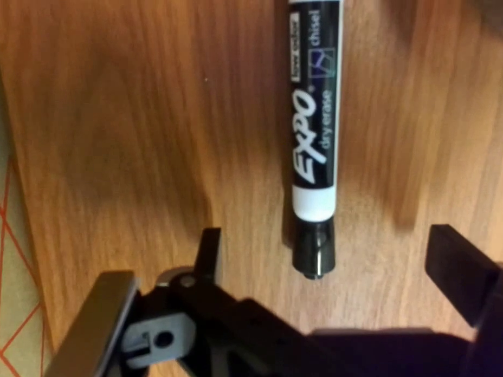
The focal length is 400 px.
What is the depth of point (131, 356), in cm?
10.2
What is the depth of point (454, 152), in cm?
16.3
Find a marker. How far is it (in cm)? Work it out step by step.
Position in the image: (315, 124)
Opposite edges: (294, 140), (337, 140)
Apparent size = 337 − 294 = 43 px
Physical size ≈ 1.6 cm
Depth = focal length × physical size / apparent size = 400 × 1.6 / 43 = 14.9 cm
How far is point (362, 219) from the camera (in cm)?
17.2
